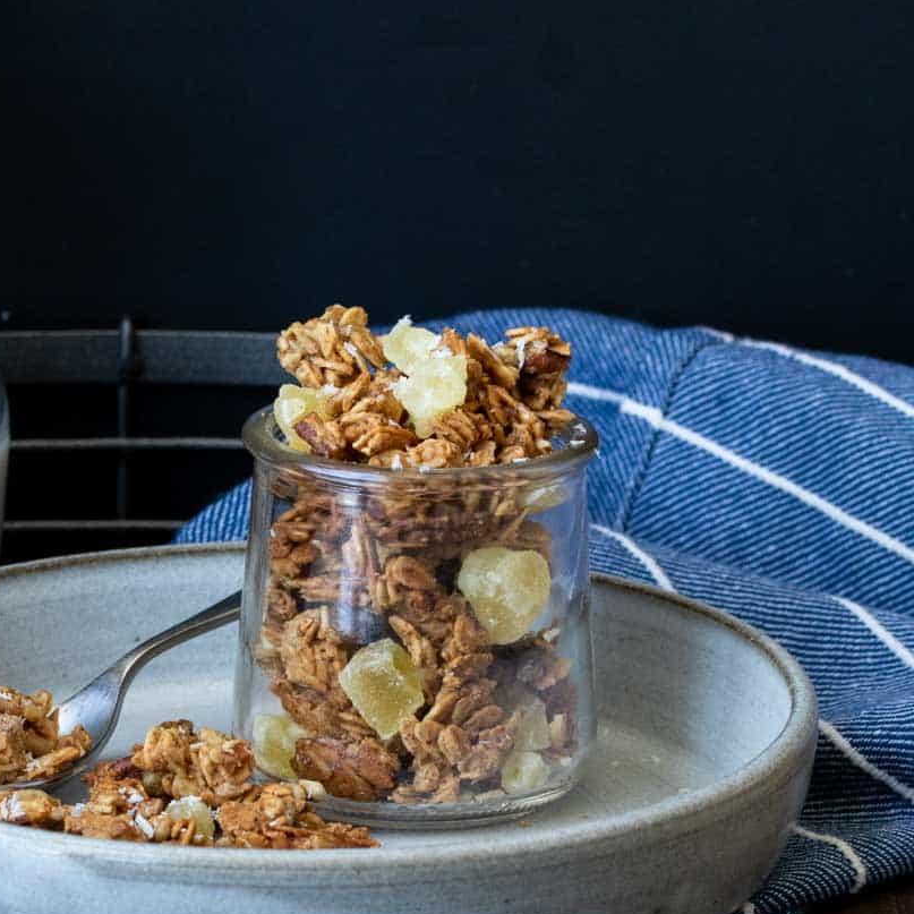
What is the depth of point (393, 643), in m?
0.898
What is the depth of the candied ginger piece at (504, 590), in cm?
89.2
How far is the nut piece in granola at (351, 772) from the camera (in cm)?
90.0
